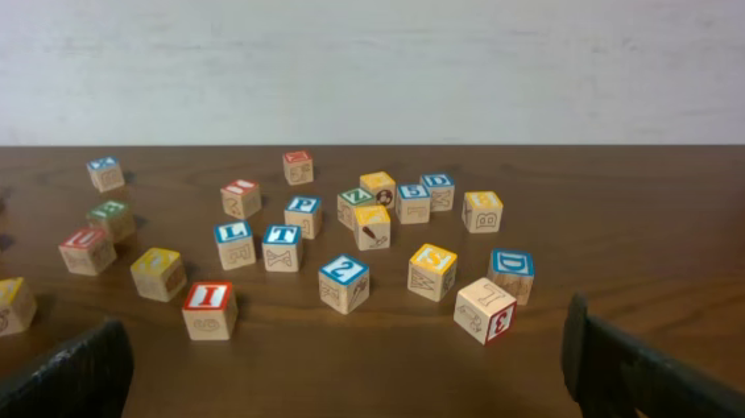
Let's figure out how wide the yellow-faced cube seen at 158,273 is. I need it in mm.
47 mm
